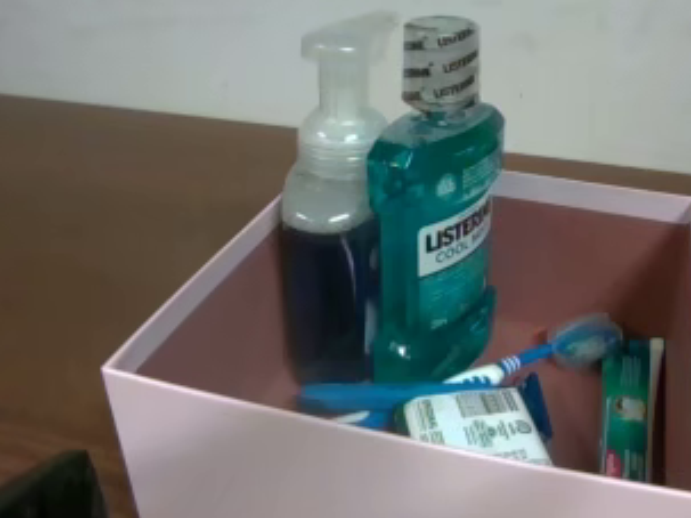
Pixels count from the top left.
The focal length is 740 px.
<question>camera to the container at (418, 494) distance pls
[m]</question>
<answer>It's 0.227 metres away.</answer>
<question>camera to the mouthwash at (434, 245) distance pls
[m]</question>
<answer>It's 0.320 metres away.</answer>
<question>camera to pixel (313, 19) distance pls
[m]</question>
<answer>It's 0.622 metres away.</answer>
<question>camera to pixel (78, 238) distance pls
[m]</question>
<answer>It's 0.521 metres away.</answer>
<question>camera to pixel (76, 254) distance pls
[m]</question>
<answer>It's 0.503 metres away.</answer>
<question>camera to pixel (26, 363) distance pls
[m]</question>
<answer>It's 0.410 metres away.</answer>
